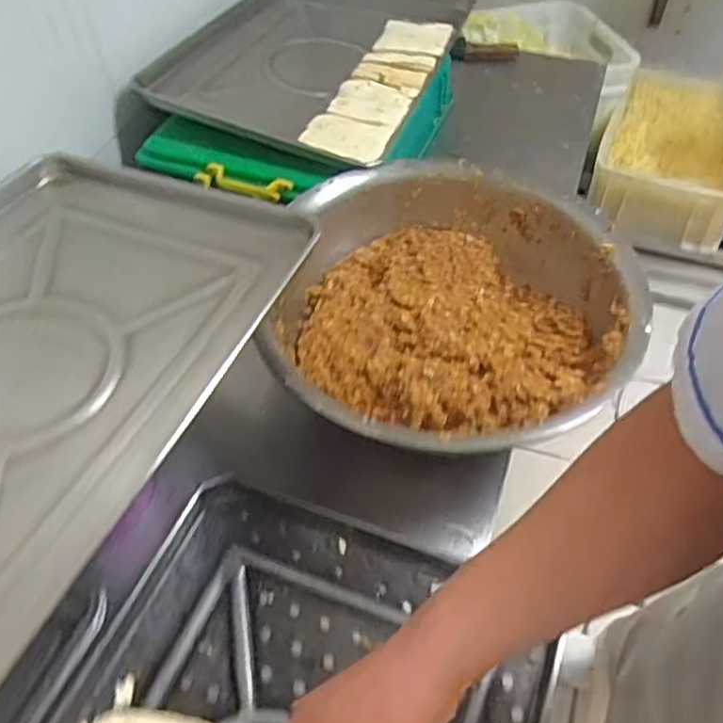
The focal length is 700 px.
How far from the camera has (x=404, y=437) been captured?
0.697m

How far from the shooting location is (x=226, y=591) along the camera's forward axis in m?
0.759

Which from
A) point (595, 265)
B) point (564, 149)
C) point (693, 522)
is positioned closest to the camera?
point (693, 522)

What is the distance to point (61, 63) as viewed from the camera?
1023 millimetres

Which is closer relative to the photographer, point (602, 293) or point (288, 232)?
point (288, 232)

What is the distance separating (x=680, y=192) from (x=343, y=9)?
1047 millimetres

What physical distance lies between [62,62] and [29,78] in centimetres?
5.9

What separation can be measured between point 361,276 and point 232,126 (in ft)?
0.968

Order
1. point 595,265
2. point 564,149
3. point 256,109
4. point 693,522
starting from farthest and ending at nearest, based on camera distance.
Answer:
point 564,149 → point 256,109 → point 595,265 → point 693,522

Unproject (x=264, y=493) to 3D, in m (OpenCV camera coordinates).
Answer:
(-0.108, 0.146, 0.796)

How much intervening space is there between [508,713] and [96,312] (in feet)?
1.854

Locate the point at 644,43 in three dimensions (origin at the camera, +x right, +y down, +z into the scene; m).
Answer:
(0.885, -0.995, 2.139)

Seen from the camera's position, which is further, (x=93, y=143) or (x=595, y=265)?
(x=93, y=143)

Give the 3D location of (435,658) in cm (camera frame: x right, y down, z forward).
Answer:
(4.5, 17.9, 43.6)

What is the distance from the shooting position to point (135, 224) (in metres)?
0.825

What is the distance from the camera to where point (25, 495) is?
611 mm

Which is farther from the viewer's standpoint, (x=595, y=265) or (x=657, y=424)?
(x=595, y=265)

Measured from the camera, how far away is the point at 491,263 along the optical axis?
0.992 metres

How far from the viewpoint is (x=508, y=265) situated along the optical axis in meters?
0.993

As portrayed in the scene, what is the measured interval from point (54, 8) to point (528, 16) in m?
1.836

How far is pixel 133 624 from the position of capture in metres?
0.742

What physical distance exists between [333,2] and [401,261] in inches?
26.26

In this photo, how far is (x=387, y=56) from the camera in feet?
3.758
